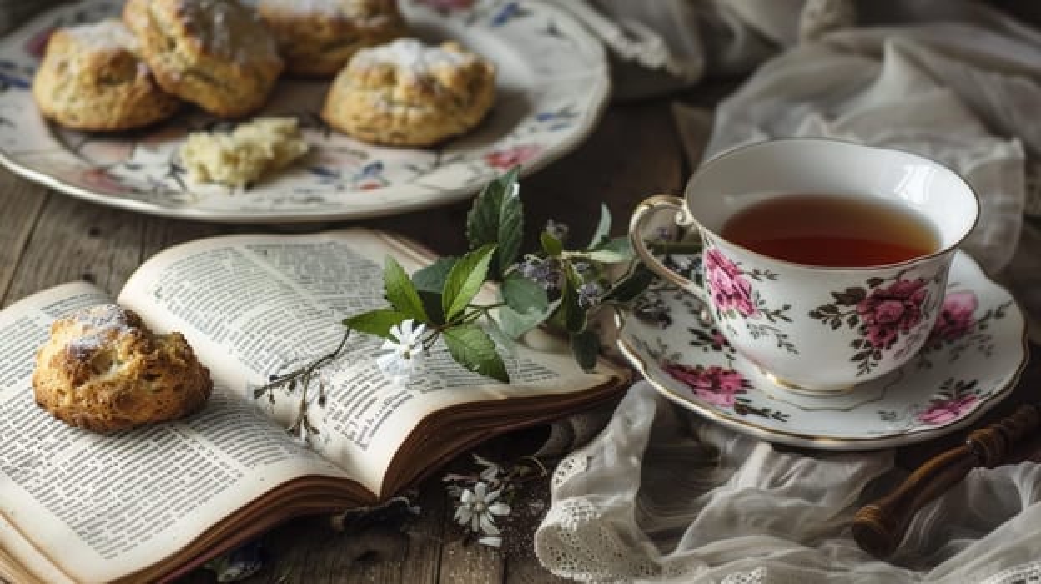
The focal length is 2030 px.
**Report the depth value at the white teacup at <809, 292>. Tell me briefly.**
Approximately 0.703 m.

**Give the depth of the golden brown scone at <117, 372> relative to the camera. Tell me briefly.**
Maybe 0.700 m.

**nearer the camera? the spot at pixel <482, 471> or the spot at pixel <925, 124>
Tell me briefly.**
Looks like the spot at pixel <482, 471>.

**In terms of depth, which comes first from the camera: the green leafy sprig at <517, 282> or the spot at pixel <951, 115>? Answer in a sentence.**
Pretty sure it's the green leafy sprig at <517, 282>.

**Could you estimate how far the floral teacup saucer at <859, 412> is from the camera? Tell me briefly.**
Around 0.727 m.

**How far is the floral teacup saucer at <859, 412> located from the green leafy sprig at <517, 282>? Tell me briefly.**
About 0.133 m.

